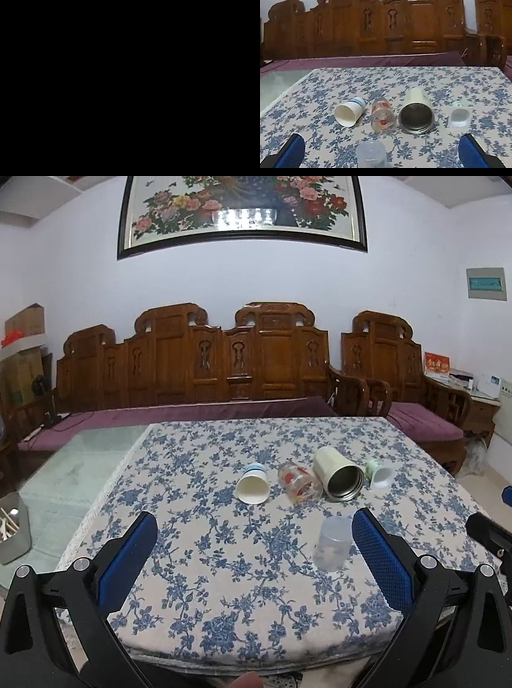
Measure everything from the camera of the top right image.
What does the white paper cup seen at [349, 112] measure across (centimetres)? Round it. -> Close to 6 centimetres.
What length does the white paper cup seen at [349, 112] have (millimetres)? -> It measures roughly 99 millimetres.
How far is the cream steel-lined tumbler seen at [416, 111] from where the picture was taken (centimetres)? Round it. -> Around 49 centimetres.
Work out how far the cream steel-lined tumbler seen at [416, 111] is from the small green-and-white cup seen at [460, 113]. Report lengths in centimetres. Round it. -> They're about 12 centimetres apart.
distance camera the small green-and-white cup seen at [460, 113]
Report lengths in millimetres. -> That's 463 millimetres.
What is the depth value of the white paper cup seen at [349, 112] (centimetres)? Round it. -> Looks like 51 centimetres.
